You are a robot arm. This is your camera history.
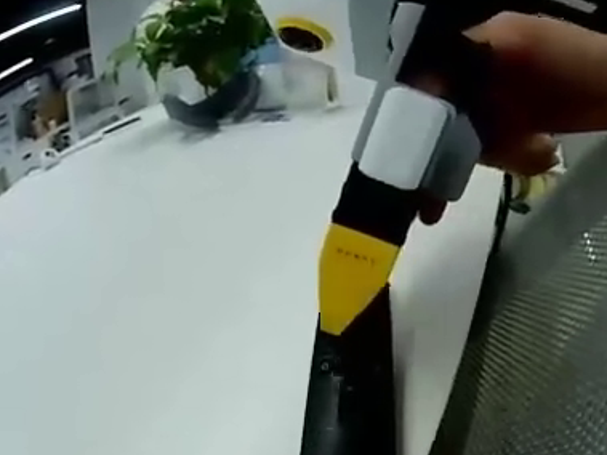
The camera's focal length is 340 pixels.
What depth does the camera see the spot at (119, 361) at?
6.5 inches
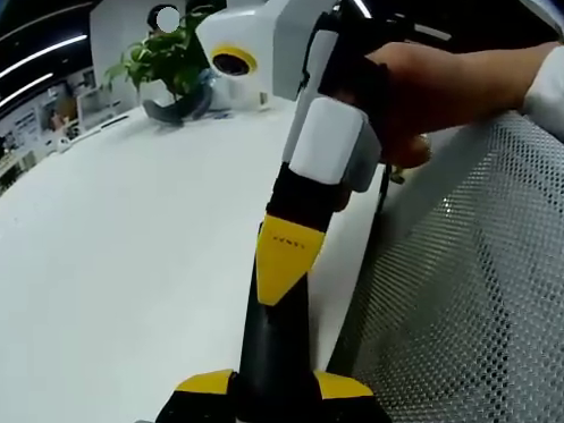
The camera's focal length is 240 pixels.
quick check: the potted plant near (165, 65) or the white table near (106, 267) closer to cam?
the white table
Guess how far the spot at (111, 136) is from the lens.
21.1 inches
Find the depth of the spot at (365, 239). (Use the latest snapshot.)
7.6 inches
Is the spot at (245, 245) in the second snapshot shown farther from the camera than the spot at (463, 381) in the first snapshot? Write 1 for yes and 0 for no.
1
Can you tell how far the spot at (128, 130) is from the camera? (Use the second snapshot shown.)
21.3 inches
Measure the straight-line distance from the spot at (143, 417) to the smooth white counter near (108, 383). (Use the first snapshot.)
1.5 inches
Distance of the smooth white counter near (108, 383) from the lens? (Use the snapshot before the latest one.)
6.0 inches
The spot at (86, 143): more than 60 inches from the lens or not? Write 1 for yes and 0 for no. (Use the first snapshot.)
0
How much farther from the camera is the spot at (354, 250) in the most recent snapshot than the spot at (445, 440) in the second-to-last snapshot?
2.9 inches
